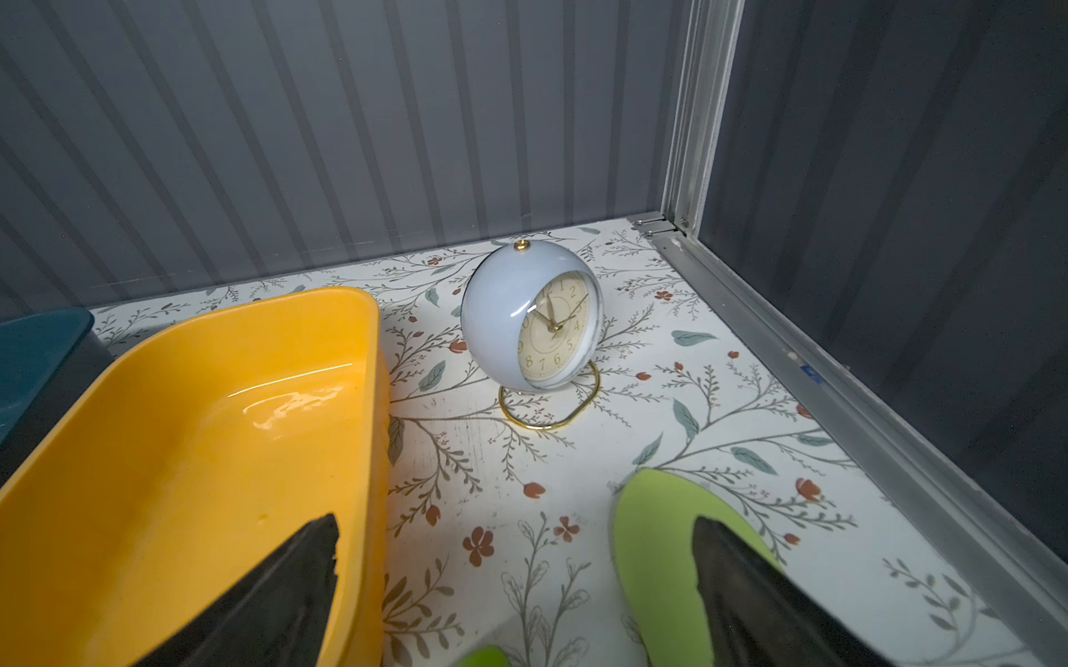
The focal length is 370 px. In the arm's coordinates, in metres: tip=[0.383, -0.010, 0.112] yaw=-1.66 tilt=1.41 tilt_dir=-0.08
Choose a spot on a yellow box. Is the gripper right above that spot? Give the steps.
Yellow box: pixel (224, 438)
Spot straight below the gripper: below the image
Offset right in the image ~ -0.206 m
Offset up in the image ~ 0.114 m
Image right, in the arm's axes = (cos(yaw), sin(yaw)) = (cos(-1.66), sin(-1.66)) = (-0.089, -0.996)
Image up, in the arm's axes = (-sin(yaw), cos(yaw)) = (0.996, -0.089)
Move = offset right * image right + offset up * image up = -0.206 * (-0.089, -0.996) + 0.114 * (0.996, -0.089) = (0.132, 0.195) m
Goal = tip + move = (0.383, -0.010) + (0.132, 0.195) = (0.515, 0.185) m
Distance to move = sqrt(0.132**2 + 0.195**2) = 0.235 m
Lined up (within 0.02 m)? 0.235 >= 0.02, so no
